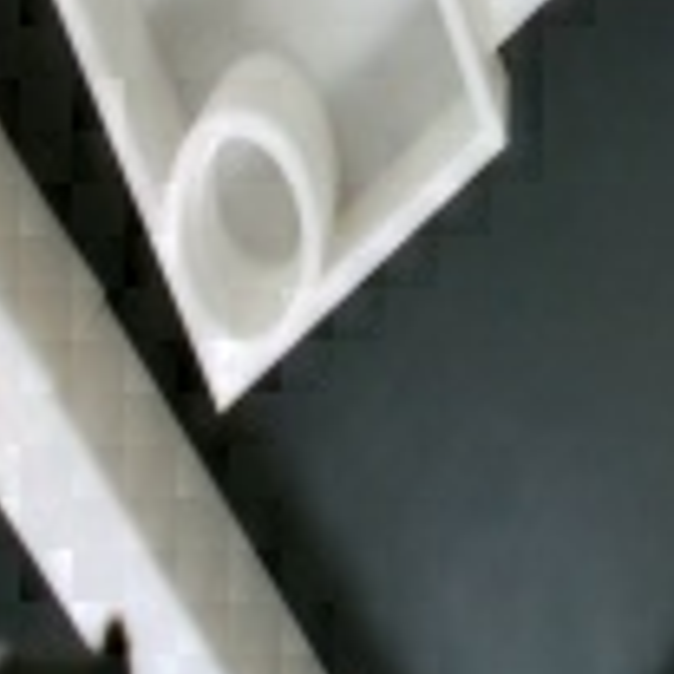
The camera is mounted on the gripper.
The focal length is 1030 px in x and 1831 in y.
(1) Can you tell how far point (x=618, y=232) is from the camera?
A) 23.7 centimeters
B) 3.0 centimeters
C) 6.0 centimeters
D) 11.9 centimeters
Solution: A)
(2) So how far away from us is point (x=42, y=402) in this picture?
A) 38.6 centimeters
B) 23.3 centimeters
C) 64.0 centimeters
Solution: B)
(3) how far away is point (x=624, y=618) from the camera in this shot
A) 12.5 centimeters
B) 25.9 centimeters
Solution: B)
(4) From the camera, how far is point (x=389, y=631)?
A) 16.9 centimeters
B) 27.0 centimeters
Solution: B)
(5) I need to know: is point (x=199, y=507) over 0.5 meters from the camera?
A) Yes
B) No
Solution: B)
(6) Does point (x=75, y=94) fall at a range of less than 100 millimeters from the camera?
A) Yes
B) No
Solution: B)
